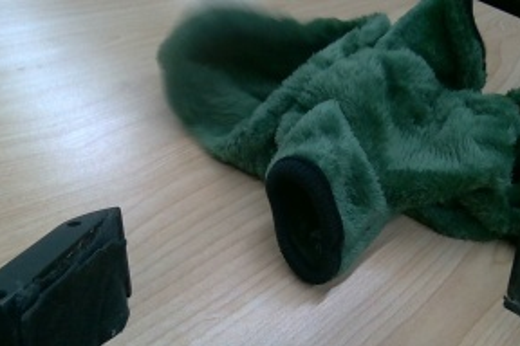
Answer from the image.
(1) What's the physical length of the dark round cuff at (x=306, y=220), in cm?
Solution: Looks like 5.4 cm.
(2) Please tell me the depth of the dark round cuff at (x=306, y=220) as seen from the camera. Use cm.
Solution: It's about 16.9 cm away.
